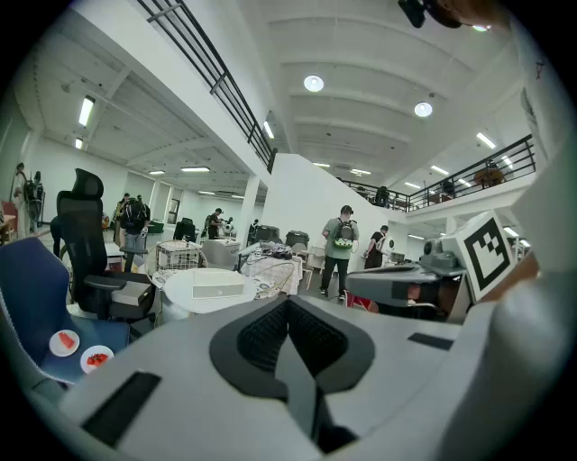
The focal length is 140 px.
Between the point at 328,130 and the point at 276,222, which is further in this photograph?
the point at 328,130

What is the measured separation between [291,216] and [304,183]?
116.4cm

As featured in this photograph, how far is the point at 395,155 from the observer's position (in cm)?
534.4

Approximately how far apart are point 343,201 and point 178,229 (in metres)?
4.801

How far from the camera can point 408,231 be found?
5.966 meters

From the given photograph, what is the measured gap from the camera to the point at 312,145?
6.592m

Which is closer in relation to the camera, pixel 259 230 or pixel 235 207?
pixel 259 230

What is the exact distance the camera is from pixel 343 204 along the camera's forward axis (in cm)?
401.4

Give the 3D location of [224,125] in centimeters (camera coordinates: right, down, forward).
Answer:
(-107.8, -177.9, 186.1)

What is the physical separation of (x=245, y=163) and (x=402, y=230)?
780.9 cm

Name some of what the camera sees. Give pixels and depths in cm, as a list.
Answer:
- box (218, 284): 56.0 cm

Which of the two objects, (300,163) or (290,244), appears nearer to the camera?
(290,244)

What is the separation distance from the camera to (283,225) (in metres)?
4.235

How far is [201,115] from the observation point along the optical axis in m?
1.389

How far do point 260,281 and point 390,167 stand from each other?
9029 millimetres

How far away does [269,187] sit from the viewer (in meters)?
4.416

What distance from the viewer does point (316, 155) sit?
7356 mm

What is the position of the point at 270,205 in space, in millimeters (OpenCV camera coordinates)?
(-567, -785, 4363)
